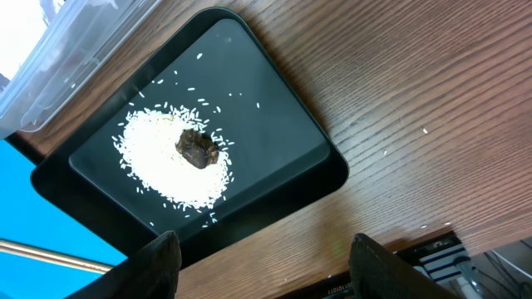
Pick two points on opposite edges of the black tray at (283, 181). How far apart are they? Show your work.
True size ≈ 19.8 cm
Edges: (121, 86), (257, 229)
Size in pixels = √((257 − 121)² + (229 − 86)²) = 197 px
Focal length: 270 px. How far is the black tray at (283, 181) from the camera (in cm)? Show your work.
Depth = focal length × true size ÷ size in pixels = 270 × 19.8 ÷ 197 = 27.1 cm
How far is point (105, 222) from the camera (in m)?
0.309
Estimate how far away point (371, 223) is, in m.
0.324
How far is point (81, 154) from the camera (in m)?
0.294
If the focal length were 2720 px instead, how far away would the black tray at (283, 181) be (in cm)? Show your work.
Depth = focal length × true size ÷ size in pixels = 2720 × 19.8 ÷ 197 = 273.4 cm
